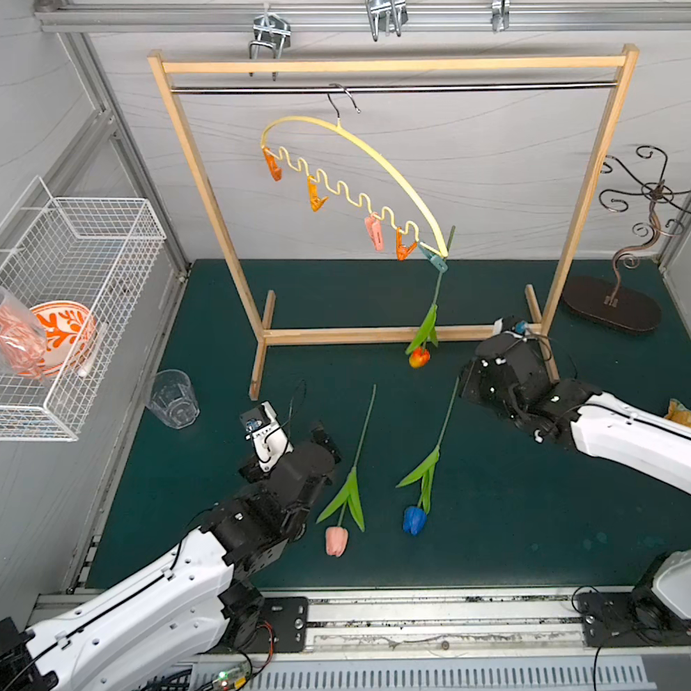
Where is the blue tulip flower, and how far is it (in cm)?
(415, 517), 82.5 cm
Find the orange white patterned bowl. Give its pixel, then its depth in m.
(68, 328), 0.690 m
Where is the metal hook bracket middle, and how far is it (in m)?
(386, 9), 0.785 m
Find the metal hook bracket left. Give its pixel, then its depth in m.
(272, 30), 0.804 m
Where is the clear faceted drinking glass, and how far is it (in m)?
(174, 402), 0.984 m
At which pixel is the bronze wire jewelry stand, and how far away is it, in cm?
(632, 309), 112.7 cm
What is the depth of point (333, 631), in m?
0.75
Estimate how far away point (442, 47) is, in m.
0.89
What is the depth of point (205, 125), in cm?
100.7
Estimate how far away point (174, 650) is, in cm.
57.3
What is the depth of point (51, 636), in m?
0.45
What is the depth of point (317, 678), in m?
0.71
